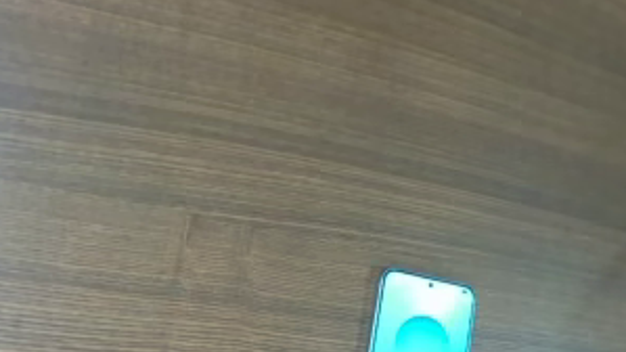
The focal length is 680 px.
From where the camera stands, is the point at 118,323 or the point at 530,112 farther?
the point at 530,112

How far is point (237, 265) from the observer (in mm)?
414

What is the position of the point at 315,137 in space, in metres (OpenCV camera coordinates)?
(0.003, -0.025, 0.448)

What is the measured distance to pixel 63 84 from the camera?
1.327ft

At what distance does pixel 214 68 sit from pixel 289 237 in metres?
0.116

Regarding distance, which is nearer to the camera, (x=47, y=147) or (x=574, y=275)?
(x=47, y=147)

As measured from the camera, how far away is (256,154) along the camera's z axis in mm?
433

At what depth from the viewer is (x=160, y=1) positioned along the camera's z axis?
1.422ft

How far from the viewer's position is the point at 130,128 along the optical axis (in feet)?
1.349

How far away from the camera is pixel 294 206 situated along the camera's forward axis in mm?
434

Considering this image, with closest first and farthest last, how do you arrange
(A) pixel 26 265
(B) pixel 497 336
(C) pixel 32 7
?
(A) pixel 26 265
(C) pixel 32 7
(B) pixel 497 336

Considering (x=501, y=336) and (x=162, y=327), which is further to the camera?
(x=501, y=336)

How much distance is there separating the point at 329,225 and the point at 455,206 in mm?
96

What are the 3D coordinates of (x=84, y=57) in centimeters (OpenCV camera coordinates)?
(-13.0, -6.8, 41.2)

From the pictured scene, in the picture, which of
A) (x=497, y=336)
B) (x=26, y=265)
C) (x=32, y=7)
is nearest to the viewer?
(x=26, y=265)

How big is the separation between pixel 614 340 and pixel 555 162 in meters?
0.145

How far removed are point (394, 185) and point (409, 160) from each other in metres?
0.022

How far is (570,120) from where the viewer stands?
0.525 meters

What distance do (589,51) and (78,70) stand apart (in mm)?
391

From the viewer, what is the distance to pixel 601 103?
0.540 m

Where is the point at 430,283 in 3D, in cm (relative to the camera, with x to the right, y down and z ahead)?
(7.8, 7.2, 44.4)

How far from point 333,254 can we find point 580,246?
8.03 inches

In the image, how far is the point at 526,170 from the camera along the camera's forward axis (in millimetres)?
499
